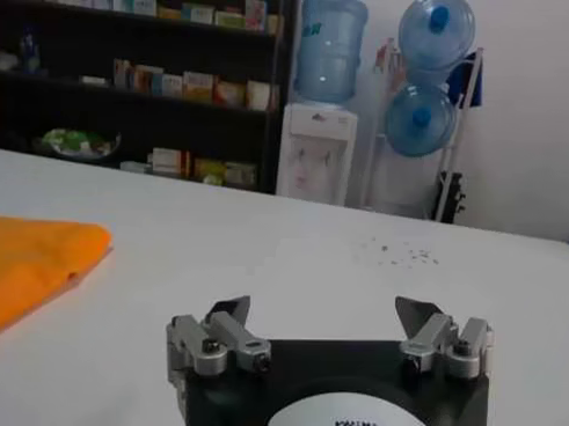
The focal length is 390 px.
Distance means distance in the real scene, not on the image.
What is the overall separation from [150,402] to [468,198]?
1.911 meters

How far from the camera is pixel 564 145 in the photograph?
170.7 centimetres

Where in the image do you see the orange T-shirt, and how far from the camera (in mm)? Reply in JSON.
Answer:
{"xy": [0, 266], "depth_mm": 358}

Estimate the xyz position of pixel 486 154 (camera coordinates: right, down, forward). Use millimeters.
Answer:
(967, -280, 1784)

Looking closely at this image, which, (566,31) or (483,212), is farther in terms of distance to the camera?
(483,212)

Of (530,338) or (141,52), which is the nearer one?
(530,338)

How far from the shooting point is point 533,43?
159.8 cm

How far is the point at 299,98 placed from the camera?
5.607ft

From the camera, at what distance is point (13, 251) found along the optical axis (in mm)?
394

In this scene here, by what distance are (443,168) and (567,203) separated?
0.649 metres

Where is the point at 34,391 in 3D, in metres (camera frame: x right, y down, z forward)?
(-0.164, 0.118, 0.258)

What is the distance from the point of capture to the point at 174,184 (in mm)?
690

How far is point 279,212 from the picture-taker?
0.619 m

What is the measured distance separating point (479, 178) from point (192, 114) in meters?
1.439

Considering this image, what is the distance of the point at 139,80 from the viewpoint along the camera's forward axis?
73.42 inches

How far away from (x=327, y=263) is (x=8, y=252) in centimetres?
33.6

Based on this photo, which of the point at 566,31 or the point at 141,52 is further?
the point at 141,52

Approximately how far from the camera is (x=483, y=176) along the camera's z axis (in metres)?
1.819
